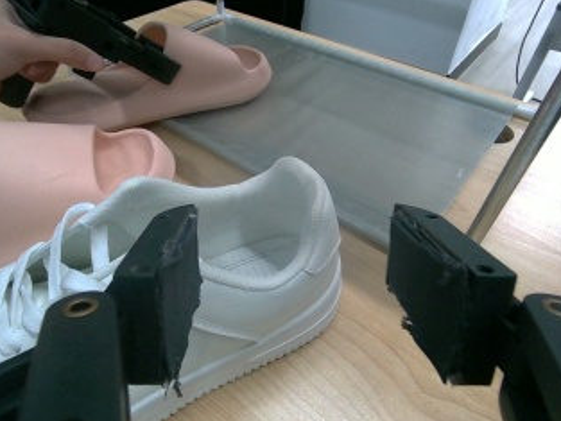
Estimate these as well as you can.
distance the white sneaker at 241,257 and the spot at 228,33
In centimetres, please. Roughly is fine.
That's roughly 43 centimetres.
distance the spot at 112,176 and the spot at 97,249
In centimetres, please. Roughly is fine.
That's roughly 14 centimetres.
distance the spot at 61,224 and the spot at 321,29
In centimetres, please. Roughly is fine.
That's roughly 194 centimetres.
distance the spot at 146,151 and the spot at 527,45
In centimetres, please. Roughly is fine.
That's roughly 235 centimetres.
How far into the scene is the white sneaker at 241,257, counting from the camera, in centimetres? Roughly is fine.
26 centimetres or so.
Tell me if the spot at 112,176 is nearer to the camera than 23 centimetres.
no
